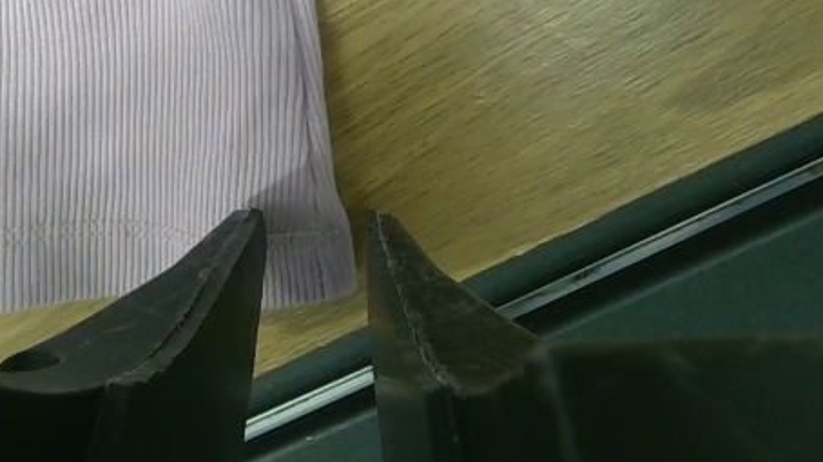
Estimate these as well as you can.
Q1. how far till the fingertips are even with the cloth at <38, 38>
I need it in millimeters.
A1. roughly 30 millimeters

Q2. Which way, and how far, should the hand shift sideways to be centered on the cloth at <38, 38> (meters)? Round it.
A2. left by 0.06 meters

